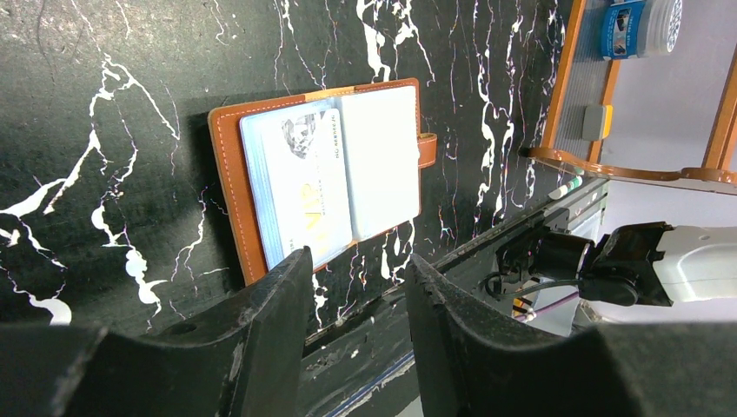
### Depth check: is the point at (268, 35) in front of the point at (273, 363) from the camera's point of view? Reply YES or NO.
NO

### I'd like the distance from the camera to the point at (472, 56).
Close to 31.5 cm.

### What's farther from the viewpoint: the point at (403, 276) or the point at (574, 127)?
That's the point at (574, 127).

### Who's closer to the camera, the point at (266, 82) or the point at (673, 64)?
The point at (266, 82), I think.

